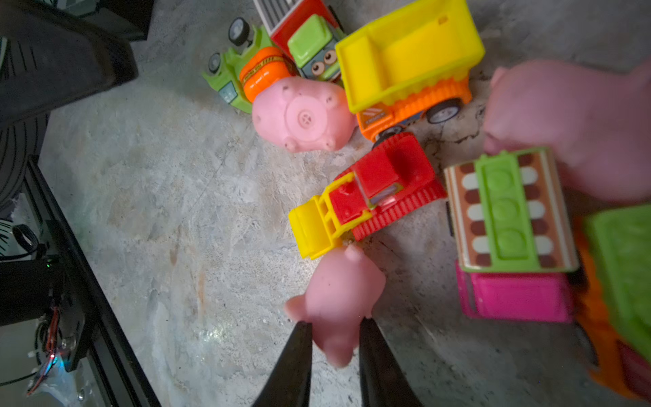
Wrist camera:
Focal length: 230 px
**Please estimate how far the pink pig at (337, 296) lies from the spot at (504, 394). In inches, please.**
2.6 in

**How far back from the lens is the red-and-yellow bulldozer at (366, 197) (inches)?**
3.1 in

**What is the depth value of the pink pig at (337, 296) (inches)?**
3.4 in

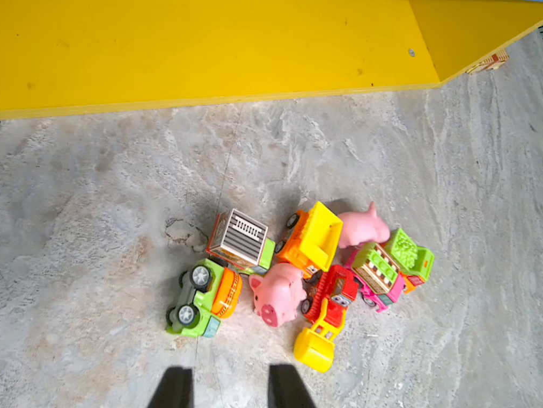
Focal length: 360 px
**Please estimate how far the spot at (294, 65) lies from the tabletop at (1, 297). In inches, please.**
10.7 in

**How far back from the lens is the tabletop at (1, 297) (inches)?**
7.6 in

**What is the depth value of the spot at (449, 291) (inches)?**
14.5 in

